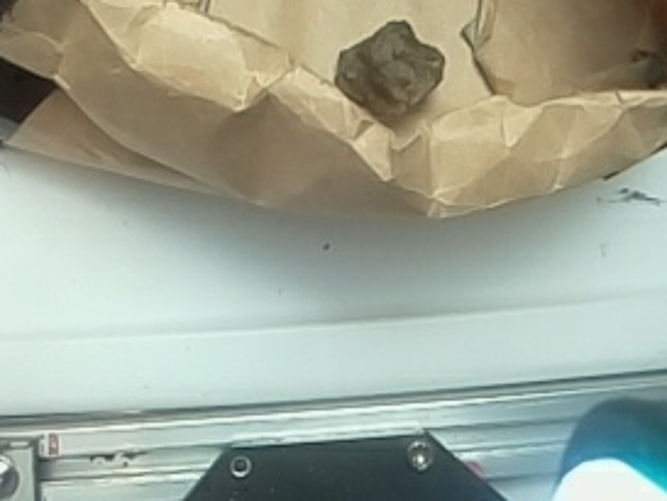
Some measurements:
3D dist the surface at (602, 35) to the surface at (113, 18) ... 7.6 in
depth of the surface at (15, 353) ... 11.0 in
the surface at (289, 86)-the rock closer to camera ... The surface at (289, 86)
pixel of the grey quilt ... No grey quilt visible
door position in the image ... Not in this picture
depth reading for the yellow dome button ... Not in this picture
